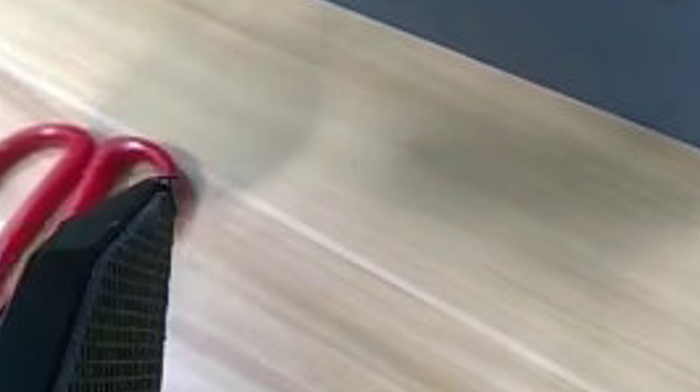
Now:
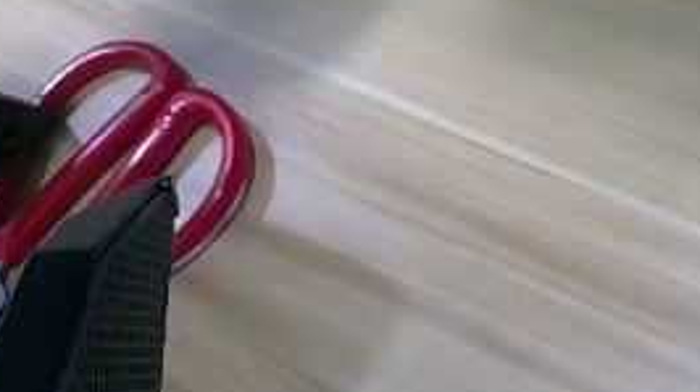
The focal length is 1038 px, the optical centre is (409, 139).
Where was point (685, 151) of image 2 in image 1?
[533, 293]
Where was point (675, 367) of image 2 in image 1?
out of view
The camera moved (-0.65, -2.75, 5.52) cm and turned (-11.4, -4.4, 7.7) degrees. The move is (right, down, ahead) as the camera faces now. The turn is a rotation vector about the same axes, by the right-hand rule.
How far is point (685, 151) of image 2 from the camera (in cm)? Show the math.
In image 1: (533, 293)
Lens distortion: small
Corrected for the turn = (533, 293) rotated by (11.4, 4.4, -7.7) degrees = (619, 63)
Shift in y = 63 - 151 = -88 px
Pixels from centre = 63 - 139 = -76 px
Depth = (focal length * move down - pixels from centre * move ahead) / shift = (1038 * (-2.75) - (-76) * 5.52) / (-88) = (-2854.5 - (-419.52)) / (-88) = -2434.98 / (-88) = 27.7 cm
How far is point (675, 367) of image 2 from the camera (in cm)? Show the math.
In image 1: out of view, so can't triangulate
Estimated depth ≈ 25.3 cm
